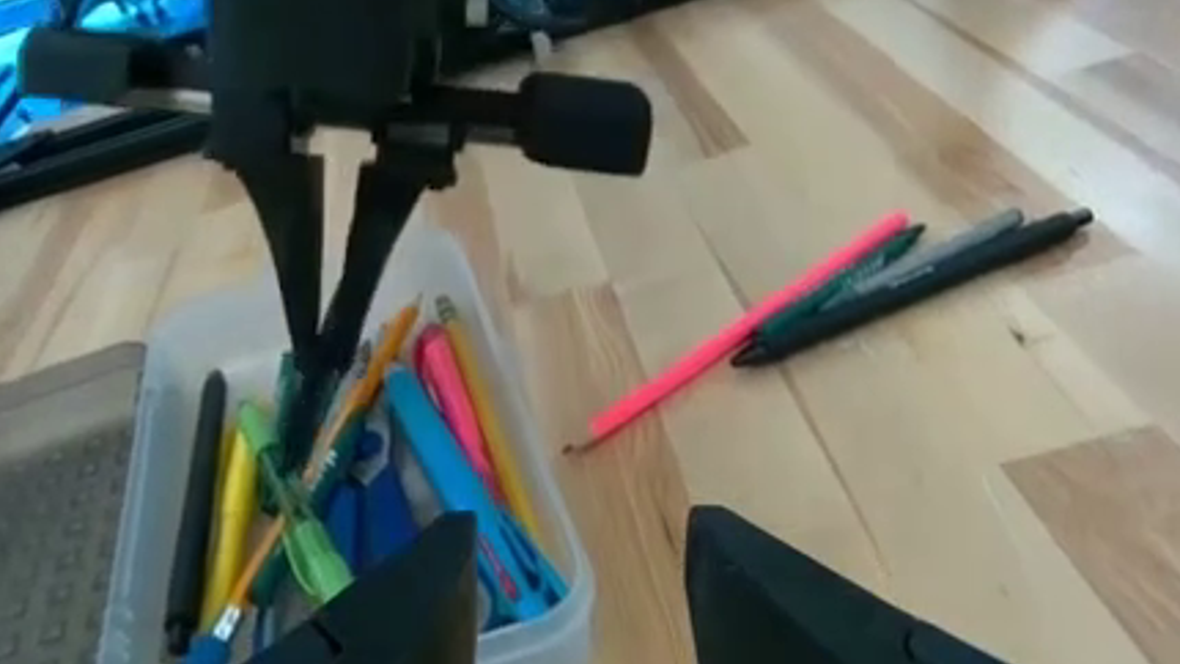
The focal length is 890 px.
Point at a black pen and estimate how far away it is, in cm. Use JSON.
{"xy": [1044, 234], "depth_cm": 32.1}
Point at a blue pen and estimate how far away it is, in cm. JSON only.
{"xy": [520, 580], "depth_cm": 25.0}
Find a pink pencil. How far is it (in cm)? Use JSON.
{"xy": [618, 415], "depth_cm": 31.0}
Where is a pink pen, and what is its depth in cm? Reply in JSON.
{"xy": [434, 358], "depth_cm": 34.2}
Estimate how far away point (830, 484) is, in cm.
27.0
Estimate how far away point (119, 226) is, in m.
0.559
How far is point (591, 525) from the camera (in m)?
0.282
